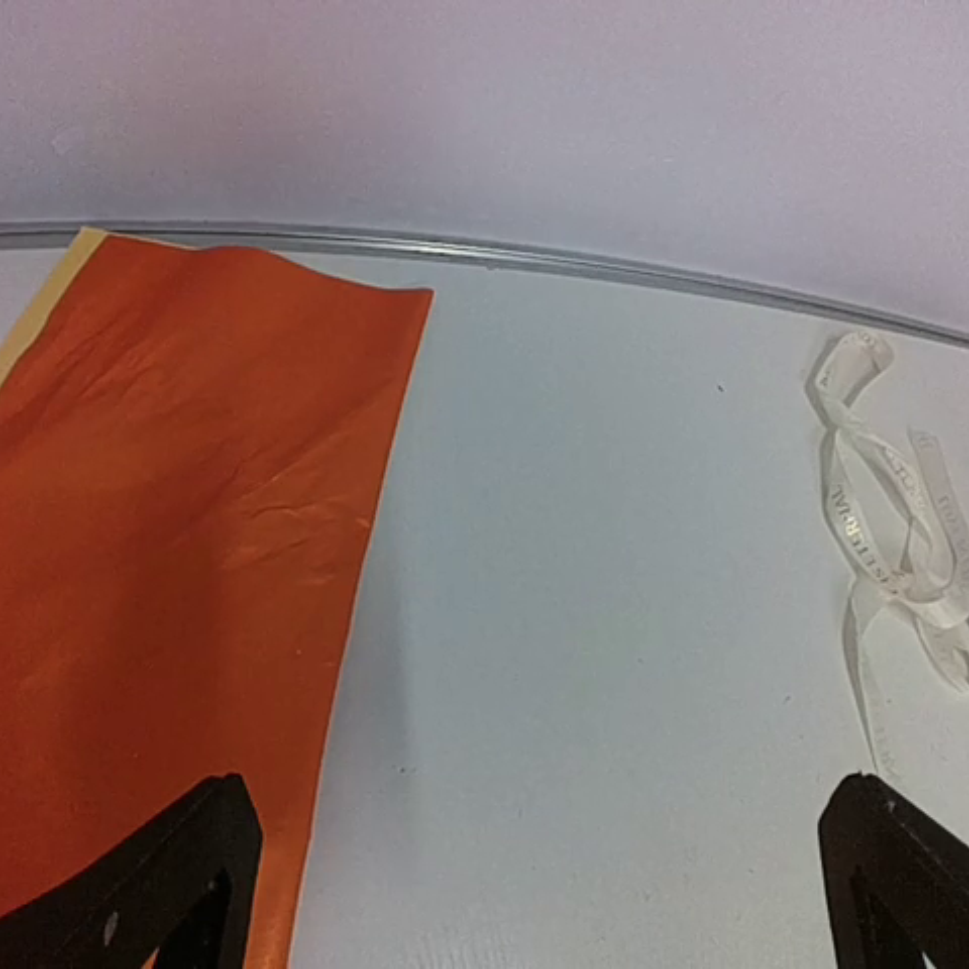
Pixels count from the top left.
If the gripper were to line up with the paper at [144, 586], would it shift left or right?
left
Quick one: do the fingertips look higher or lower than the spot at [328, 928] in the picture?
higher
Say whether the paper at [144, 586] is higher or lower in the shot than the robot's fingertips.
higher
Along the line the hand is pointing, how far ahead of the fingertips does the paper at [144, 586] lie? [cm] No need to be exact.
18
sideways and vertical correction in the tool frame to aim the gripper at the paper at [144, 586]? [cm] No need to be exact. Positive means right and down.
-20, 9
